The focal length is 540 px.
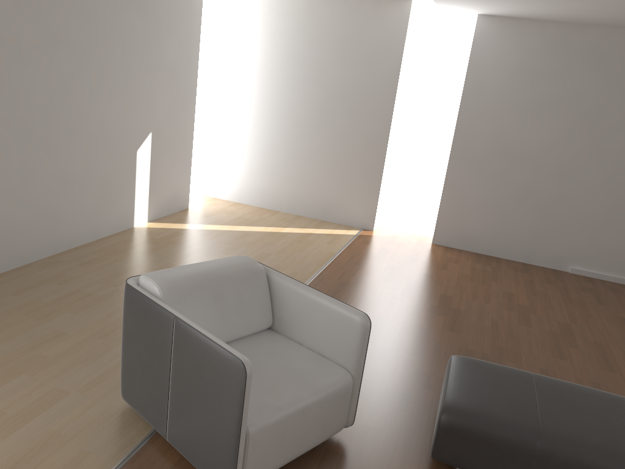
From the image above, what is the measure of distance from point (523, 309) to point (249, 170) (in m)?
3.70

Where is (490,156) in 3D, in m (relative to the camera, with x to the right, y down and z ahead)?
(1.94, -0.85, 5.89)

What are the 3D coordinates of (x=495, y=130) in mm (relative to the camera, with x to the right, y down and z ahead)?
(1964, -1112, 5815)

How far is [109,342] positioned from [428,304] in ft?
8.21

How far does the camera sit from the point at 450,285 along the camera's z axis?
499 cm

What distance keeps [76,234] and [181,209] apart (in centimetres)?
171

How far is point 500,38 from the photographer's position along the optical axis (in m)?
5.60

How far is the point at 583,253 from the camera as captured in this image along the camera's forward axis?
5822mm

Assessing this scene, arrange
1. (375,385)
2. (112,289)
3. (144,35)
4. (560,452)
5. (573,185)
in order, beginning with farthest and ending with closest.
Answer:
(573,185), (144,35), (112,289), (375,385), (560,452)

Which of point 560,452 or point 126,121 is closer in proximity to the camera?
point 560,452

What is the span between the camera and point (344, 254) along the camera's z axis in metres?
5.46

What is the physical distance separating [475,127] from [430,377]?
3.42m

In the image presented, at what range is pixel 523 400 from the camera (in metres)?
2.54

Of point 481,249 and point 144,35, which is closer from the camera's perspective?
point 144,35

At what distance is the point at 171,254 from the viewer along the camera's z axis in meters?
4.82

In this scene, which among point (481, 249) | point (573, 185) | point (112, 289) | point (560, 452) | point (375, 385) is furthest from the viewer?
point (481, 249)

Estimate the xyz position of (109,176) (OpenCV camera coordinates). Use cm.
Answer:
(-184, -53, 491)

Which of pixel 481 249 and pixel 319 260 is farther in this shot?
pixel 481 249

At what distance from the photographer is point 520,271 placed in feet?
18.7

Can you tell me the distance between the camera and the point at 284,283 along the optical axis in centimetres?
278

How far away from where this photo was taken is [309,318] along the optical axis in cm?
268

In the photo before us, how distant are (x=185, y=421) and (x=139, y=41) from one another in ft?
12.5

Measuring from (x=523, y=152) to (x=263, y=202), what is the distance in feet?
10.2
